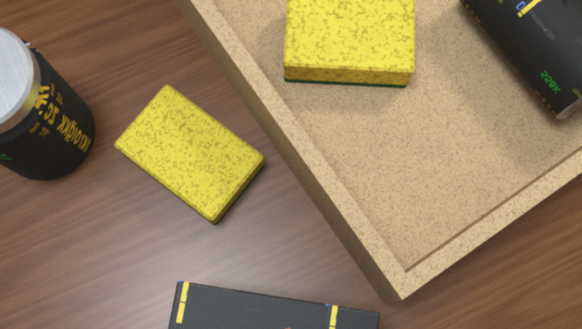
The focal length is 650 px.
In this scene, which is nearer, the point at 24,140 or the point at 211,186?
the point at 24,140

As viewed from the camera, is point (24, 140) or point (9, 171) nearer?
point (24, 140)

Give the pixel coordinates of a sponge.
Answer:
[191, 154]

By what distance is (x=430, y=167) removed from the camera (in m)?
0.472

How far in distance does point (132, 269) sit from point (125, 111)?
11.9cm

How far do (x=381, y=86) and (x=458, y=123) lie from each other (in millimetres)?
63

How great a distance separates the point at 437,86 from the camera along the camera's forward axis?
48.7 cm

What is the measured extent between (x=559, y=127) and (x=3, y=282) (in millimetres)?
416

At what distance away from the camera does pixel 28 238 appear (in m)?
0.462

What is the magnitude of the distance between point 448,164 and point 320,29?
13.5 cm

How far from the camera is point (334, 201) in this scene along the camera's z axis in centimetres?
39.2

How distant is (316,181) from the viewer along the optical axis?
1.320 ft

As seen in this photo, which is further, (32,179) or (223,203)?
(32,179)

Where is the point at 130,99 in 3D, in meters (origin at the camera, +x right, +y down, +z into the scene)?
(-0.121, -0.049, 0.488)

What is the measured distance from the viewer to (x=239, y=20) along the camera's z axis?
500 millimetres

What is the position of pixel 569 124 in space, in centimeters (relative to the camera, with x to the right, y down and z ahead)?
(20.7, -3.0, 47.9)

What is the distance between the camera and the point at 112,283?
45.4 centimetres

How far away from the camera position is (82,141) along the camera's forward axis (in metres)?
0.453
